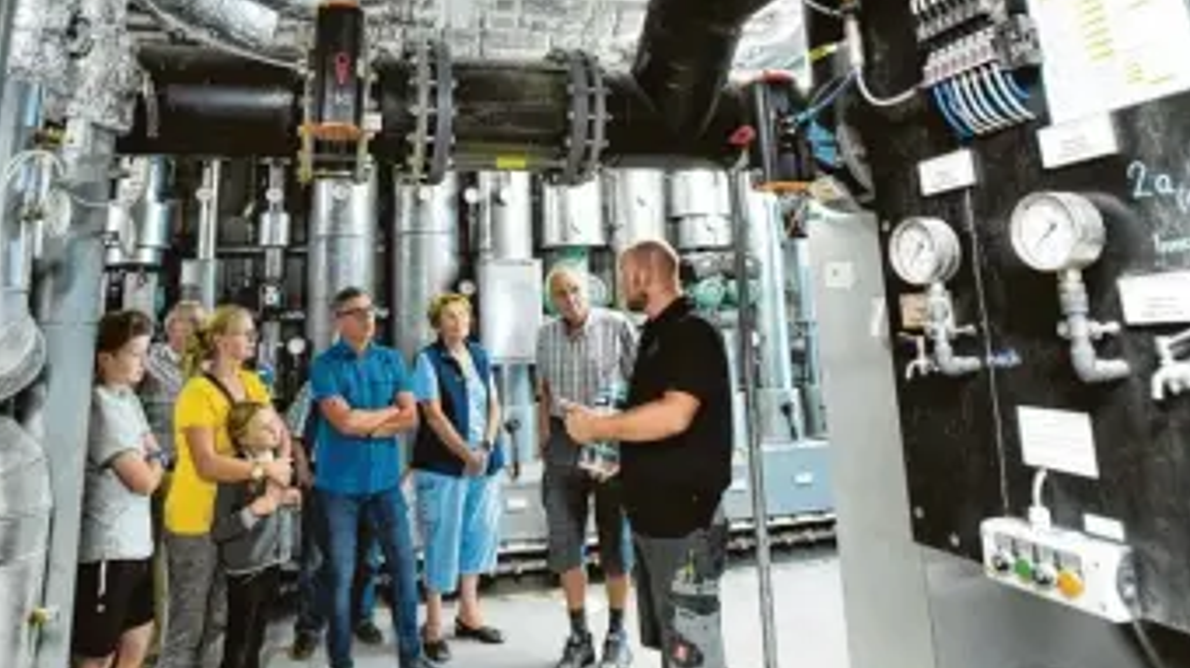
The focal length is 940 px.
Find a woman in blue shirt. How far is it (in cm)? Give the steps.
Pixel: (456, 473)
Edges: (446, 659), (453, 295)
Size in the image = √((453 − 446)² + (659 − 295)²) = 364 px
Actual size ≈ 177.6 cm
Distance from the camera = focal length × actual size / size in the image = 940 × 177.6 / 364 = 458.6 cm
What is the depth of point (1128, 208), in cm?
169.3
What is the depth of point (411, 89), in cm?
322.5
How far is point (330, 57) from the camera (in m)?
3.112
